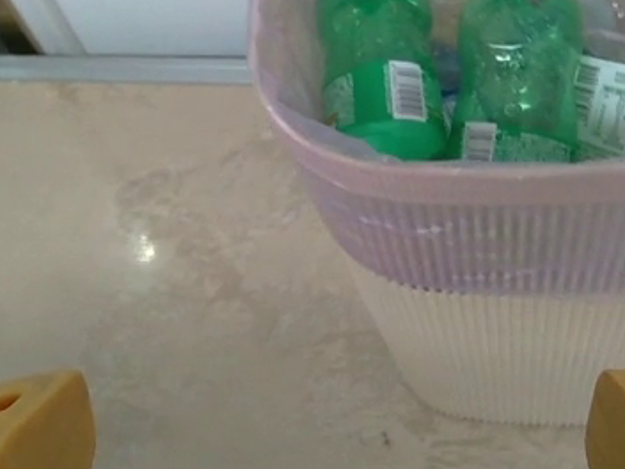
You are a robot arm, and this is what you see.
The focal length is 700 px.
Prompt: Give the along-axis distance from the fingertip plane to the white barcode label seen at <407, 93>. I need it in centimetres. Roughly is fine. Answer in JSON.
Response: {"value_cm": 24}

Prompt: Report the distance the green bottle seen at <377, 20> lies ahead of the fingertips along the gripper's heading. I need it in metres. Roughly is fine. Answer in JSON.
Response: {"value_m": 0.28}

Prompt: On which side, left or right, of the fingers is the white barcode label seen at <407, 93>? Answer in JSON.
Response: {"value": "right"}

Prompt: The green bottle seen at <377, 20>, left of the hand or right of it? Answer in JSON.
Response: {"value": "right"}

